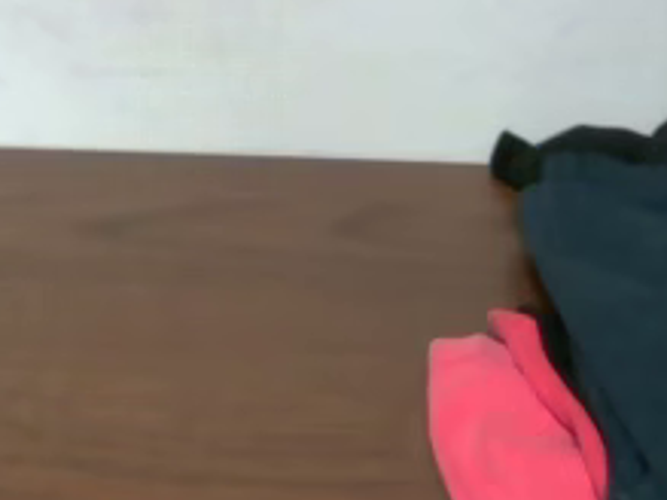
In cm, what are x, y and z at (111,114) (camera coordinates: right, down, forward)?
(-13.7, -8.2, 61.2)

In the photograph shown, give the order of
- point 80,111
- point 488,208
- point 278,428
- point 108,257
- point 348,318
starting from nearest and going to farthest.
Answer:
point 278,428, point 348,318, point 108,257, point 488,208, point 80,111

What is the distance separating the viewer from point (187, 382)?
412 mm

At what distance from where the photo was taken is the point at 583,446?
1.183 feet

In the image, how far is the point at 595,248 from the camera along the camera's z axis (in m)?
0.473

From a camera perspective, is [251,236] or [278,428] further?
[251,236]

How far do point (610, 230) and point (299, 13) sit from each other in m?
0.218

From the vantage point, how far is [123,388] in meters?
0.408

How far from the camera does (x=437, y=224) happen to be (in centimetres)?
55.0

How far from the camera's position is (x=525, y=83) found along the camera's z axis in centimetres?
59.7

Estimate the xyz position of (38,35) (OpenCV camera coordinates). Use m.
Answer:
(-0.175, -0.126, 0.590)

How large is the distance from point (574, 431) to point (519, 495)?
37mm

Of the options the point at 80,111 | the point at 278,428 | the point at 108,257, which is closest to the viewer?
the point at 278,428

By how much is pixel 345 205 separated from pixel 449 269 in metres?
0.086

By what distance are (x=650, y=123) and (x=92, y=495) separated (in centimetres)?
40.9

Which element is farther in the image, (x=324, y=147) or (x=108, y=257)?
(x=324, y=147)

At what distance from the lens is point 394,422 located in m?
0.395

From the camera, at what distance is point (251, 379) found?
41.6cm

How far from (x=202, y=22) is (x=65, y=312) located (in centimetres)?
21.0

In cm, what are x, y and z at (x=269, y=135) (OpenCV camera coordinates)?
(-4.0, -6.9, 61.6)

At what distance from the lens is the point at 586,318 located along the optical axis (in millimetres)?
415

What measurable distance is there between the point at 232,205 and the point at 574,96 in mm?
212
